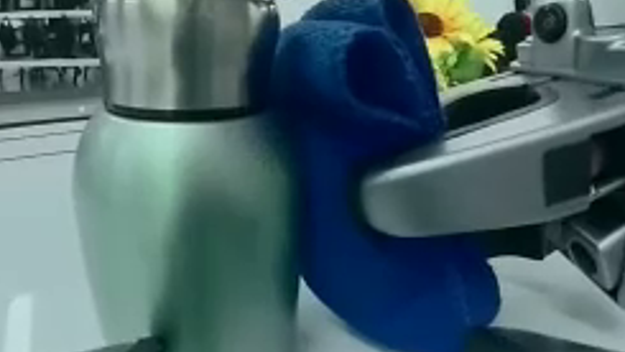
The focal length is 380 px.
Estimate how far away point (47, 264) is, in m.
0.182
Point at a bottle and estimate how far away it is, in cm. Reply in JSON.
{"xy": [184, 187], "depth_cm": 9.9}
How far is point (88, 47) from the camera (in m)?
2.965
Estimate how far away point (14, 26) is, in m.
2.523
